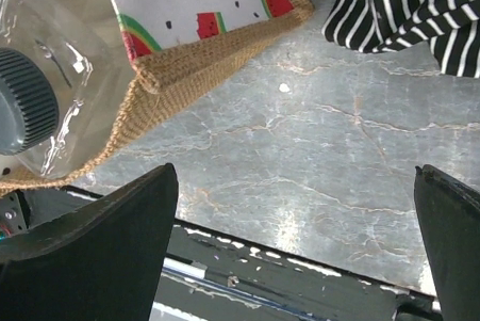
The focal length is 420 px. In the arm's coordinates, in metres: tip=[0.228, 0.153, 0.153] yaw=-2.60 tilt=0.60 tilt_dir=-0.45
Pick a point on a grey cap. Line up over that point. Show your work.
Grey cap: at (9, 112)
Spot straight below the gripper: (371, 78)
Offset right in the picture: about -0.083 m
Offset up in the picture: about 0.028 m (measured in the arm's xy plane; from this camera angle, the point appears below the landing spot)
Picture right, in the arm's axes = (cos(yaw), sin(yaw)) = (cos(-2.60), sin(-2.60)) = (-0.857, -0.516)
Picture up, in the arm's axes = (-sin(yaw), cos(yaw)) = (0.516, -0.857)
Move = offset right * picture right + offset up * picture up = -0.083 * (-0.857, -0.516) + 0.028 * (0.516, -0.857) = (0.086, 0.019) m
Target = tip + move = (0.228, 0.153) + (0.086, 0.019) = (0.314, 0.172) m
Length of the move = sqrt(0.086^2 + 0.019^2) = 0.088 m
Lined up to begin with (within 0.02 m)? 0.088 >= 0.02, so no
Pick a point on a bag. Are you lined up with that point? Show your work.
Bag: at (200, 7)
Spot straight below the gripper: (371, 78)
Offset right in the picture: about -0.060 m
Offset up in the picture: about 0.054 m
Picture right, in the arm's axes = (cos(yaw), sin(yaw)) = (cos(-2.60), sin(-2.60)) = (-0.857, -0.516)
Picture up, in the arm's axes = (-sin(yaw), cos(yaw)) = (0.516, -0.857)
Move = offset right * picture right + offset up * picture up = -0.060 * (-0.857, -0.516) + 0.054 * (0.516, -0.857) = (0.079, -0.015) m
Target = tip + move = (0.228, 0.153) + (0.079, -0.015) = (0.307, 0.138) m
Length of the move = sqrt(0.079^2 + (-0.015)^2) = 0.080 m
Lined up (within 0.02 m)? 0.080 >= 0.02, so no
